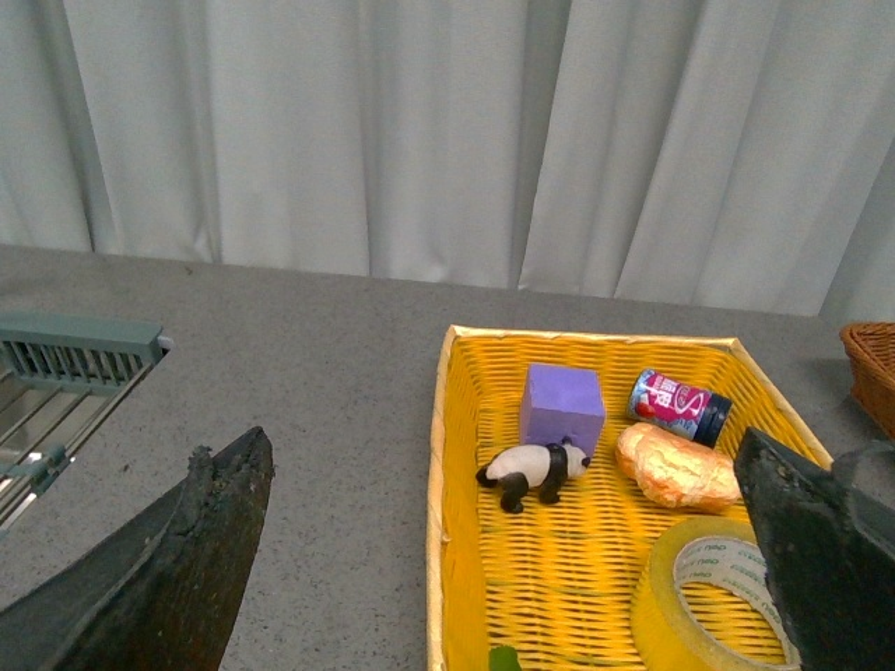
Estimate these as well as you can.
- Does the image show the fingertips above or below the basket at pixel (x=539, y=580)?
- Above
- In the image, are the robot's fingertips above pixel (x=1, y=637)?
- Yes
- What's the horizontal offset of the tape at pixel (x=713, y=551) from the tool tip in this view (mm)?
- Right 165 mm
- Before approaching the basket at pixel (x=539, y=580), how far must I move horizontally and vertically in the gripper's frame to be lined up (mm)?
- Right 53 mm / down 263 mm
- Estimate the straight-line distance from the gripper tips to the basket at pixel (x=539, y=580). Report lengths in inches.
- 12.5 in
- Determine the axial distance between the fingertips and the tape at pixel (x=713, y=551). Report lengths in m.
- 0.167 m
